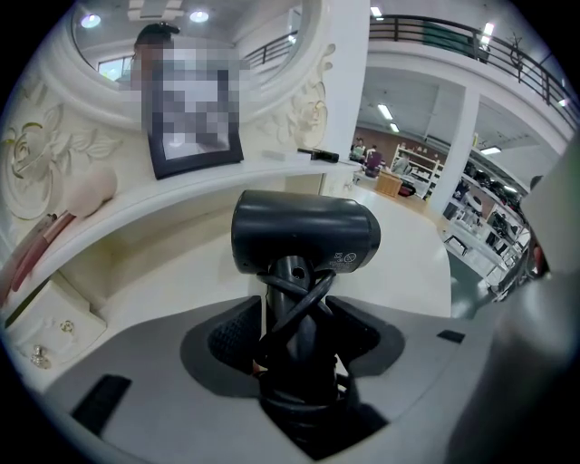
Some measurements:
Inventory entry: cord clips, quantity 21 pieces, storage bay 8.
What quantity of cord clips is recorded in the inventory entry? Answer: The entry records a quantity of 21 pieces.
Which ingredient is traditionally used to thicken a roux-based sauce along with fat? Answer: Flour.
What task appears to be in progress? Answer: The gripper appears to be handling a black device with a cord at a dressing table.
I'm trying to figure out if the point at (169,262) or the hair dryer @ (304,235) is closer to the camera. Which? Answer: The hair dryer @ (304,235).
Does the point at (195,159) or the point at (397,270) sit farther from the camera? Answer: The point at (397,270).
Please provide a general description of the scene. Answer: A gripper is positioned at a white, ornately carved dressing table, with a black cylindrical device wrapped in its cord at the centre of the view. A mirror, a dark picture frame and some brushes are visible on the left. Beyond the table is a large, bright interior with cluttered shelving and an upper level with a railing.
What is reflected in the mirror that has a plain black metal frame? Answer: The mirror's frame is white and ornately carved.
